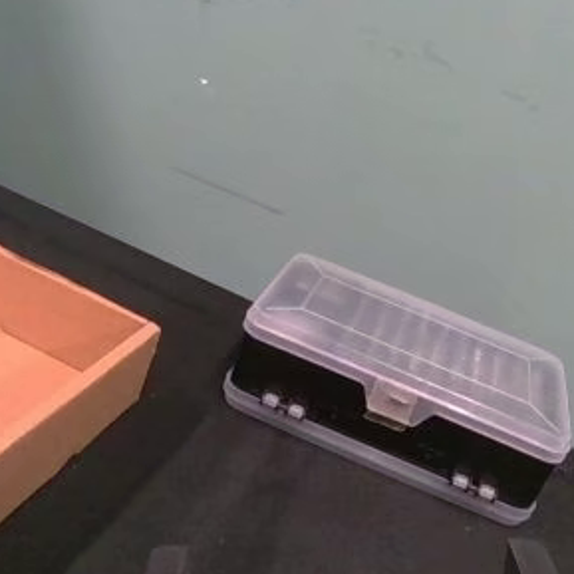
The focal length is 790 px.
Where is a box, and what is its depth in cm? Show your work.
Location: (437, 402)
Opposite edges: (244, 320), (565, 454)
Size in pixels = √((565 − 244)² + (454 − 320)²) = 348 px
True size ≈ 15.2 cm
Distance from the camera = focal length × true size / size in pixels = 790 × 15.2 / 348 = 34.5 cm
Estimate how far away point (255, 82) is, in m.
0.687
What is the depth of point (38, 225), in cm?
45.7
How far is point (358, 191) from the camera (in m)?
0.688
